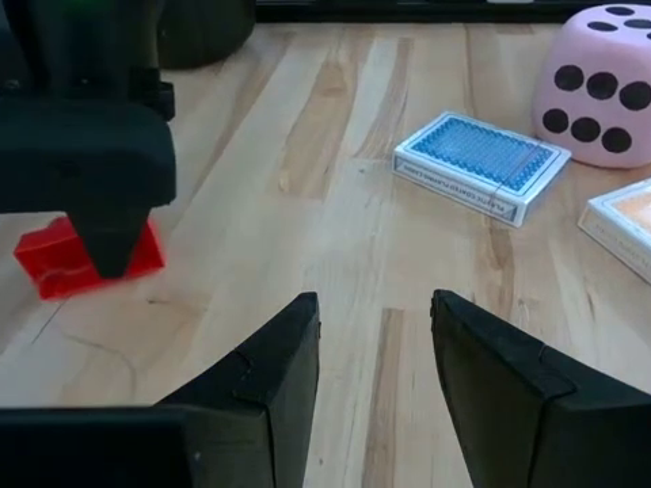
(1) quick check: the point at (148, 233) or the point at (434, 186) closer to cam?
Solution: point at (148, 233)
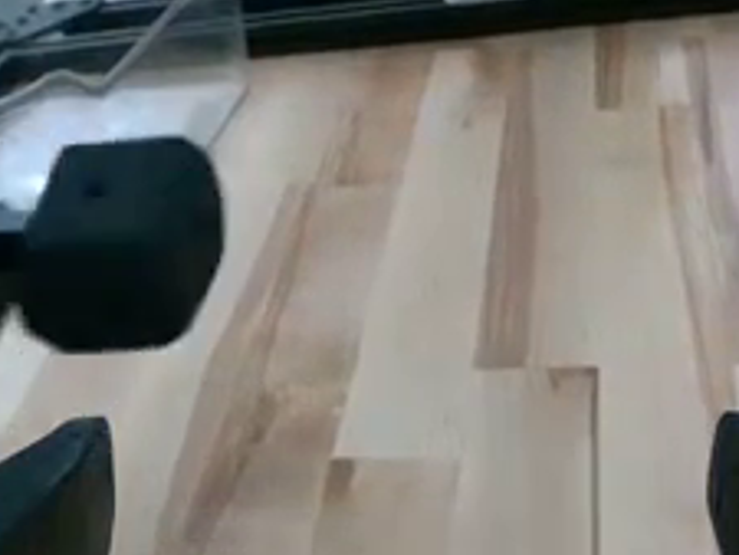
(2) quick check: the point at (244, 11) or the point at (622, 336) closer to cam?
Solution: point at (622, 336)
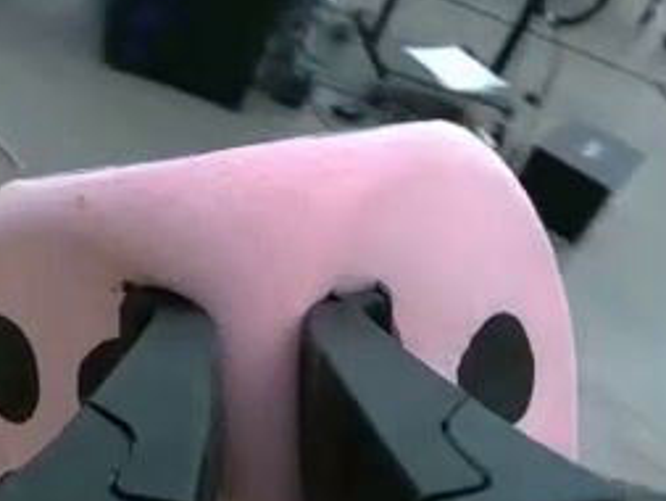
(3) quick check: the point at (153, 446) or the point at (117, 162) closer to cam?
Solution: point at (153, 446)
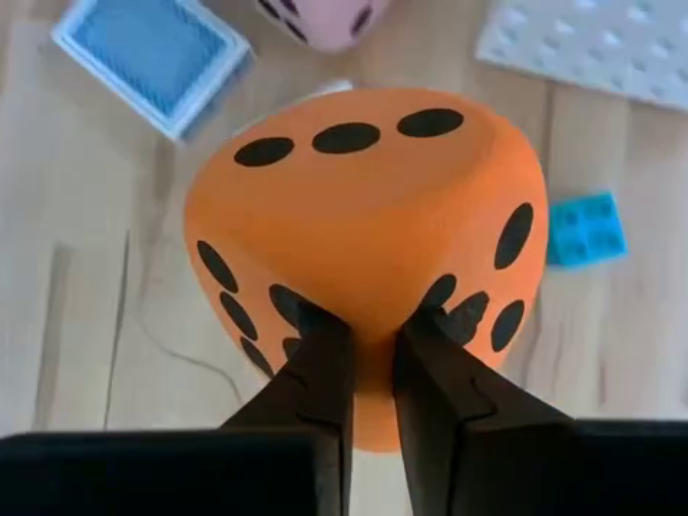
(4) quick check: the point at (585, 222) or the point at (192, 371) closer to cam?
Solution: point at (585, 222)
